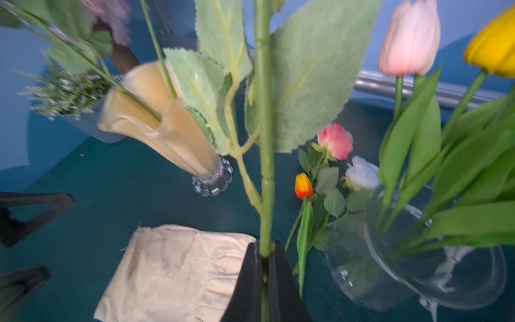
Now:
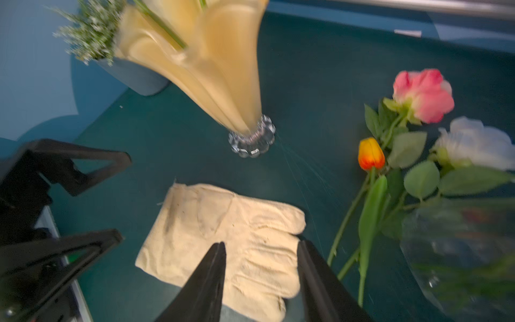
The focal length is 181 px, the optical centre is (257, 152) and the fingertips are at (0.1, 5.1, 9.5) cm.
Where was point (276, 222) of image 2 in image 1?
[234, 250]
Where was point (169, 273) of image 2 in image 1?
[131, 318]
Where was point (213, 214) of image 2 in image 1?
[177, 252]
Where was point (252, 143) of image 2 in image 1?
[212, 184]
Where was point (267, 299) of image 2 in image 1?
out of view
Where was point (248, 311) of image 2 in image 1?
out of view
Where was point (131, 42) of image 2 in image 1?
[113, 121]
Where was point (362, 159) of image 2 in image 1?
[297, 190]
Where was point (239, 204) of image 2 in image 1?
[201, 239]
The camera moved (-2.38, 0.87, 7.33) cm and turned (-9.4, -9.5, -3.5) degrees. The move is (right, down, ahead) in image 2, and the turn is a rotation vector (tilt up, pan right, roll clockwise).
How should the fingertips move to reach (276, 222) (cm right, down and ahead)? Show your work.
Match in image 1: (234, 250)
Lens distortion: small
Without the rotation = (234, 250) rotated by (9.4, 9.5, 3.5) degrees = (260, 213)
Parallax in x = 260 - 276 = -16 px
Pixels from centre = 260 - 257 = 3 px
Depth = (focal length * move right - pixels from centre * move ahead) / parallax = (181 * (-2.38) - 3 * 7.33) / (-16) = (-430.78 - 21.99) / (-16) = -452.77 / (-16) = 28.3 cm
Right of the camera ≈ 3.0 cm
Down from the camera ≈ 10.2 cm
From the fingertips = (right, down, depth) - fingertips = (3.0, 10.2, 28.3) - (0.1, 5.1, 9.5) = (2.9, 5.1, 18.8) cm
Between the fingers? no
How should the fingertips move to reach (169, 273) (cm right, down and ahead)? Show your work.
Match in image 1: (131, 318)
Lens distortion: small, but non-square pixels can throw off triangulation
Depth ≈ 27.8 cm
Right of the camera ≈ -13.7 cm
Down from the camera ≈ 17.4 cm
From the fingertips = (right, down, depth) - fingertips = (-13.7, 17.4, 27.8) - (0.1, 5.1, 9.5) = (-13.8, 12.3, 18.3) cm
Between the fingers? no
